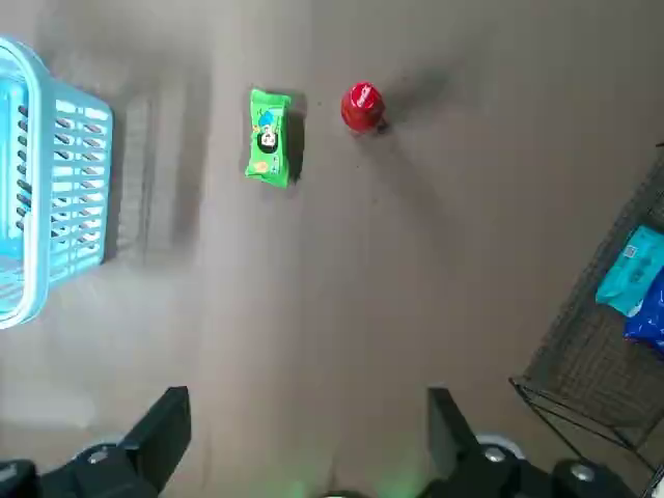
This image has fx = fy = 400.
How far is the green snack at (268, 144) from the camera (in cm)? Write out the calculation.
Actual size: about 11.7 cm
Edge pixels: (266, 181), (273, 95)
Size in pixels = sqrt((273 - 266)^2 + (181 - 95)^2) = 86 px
Distance = focal length * actual size / size in pixels = 400 * 11.7 / 86 = 54.4 cm
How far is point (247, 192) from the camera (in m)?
0.59
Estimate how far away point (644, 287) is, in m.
0.54
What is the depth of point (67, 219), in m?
0.51
